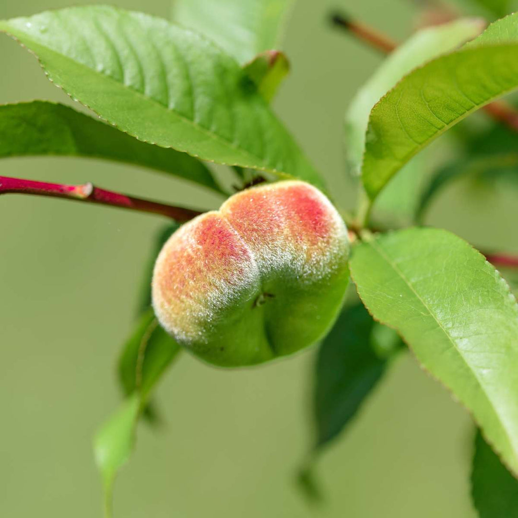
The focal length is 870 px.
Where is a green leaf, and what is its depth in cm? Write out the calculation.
Location: (345, 380)
Opposite edges: (303, 491), (369, 314)
Span in the image = sqrt((369 - 303)**2 + (491 - 314)**2) = 189 px
True span ~ 5.3 cm
Distance = focal length * true span / span in the image = 870 * 5.3 / 189 = 24.4 cm
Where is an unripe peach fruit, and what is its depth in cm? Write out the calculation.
Location: (254, 276)
Opposite edges: (166, 330), (342, 221)
Span in the image = sqrt((342 - 166)**2 + (330 - 221)**2) = 207 px
True span ~ 4.1 cm
Distance = focal length * true span / span in the image = 870 * 4.1 / 207 = 17.2 cm
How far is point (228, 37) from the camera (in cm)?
23.2
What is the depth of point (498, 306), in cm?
15.9
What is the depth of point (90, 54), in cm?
18.4
